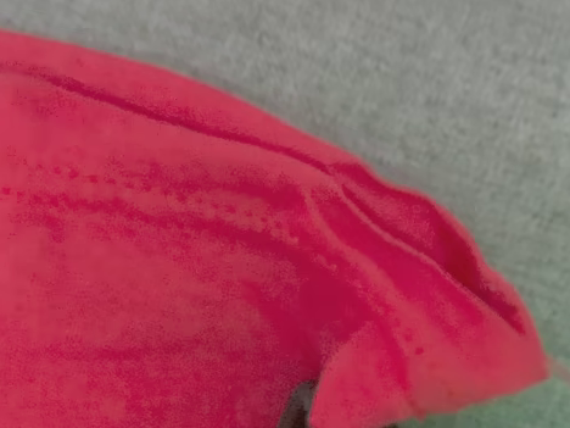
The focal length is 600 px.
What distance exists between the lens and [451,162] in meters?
0.102

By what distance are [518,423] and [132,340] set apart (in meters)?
0.062

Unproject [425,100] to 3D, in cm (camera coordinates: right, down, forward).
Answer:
(2.4, -1.9, 10.5)

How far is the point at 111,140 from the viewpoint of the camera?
9.8 centimetres

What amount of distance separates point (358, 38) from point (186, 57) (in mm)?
30

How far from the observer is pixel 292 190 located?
0.092 m

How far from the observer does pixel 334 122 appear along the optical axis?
0.345 feet

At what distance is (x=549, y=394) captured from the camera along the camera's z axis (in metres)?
0.091

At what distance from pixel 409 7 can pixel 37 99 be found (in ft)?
0.210

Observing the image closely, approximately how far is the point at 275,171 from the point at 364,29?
0.111 feet

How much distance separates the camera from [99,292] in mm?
96

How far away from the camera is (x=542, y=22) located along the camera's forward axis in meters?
0.106

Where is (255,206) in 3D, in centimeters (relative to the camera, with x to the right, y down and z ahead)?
(-0.4, -0.1, 9.3)

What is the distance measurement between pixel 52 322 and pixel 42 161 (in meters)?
0.025

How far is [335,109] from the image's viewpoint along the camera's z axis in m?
0.106

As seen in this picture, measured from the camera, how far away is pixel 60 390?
0.094 m

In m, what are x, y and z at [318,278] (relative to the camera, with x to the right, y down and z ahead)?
(0.005, 0.010, 0.090)
